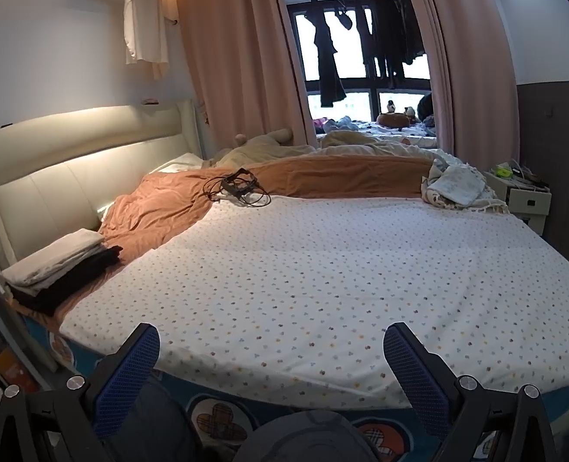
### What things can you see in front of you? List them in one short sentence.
I can see a bed with a dotted sheet, a cream headboard, folded cloths, a tangle of dark cable, pink curtains, a window with hanging clothes and a bedside cabinet.

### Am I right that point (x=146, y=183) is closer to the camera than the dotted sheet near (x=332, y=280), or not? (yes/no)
no

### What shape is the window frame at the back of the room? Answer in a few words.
Roughly rectangular

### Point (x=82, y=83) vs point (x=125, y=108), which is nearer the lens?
point (x=82, y=83)

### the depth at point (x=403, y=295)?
16 inches

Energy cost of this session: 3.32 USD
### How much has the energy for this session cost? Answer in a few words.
3.32 USD

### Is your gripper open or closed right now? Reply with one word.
Open

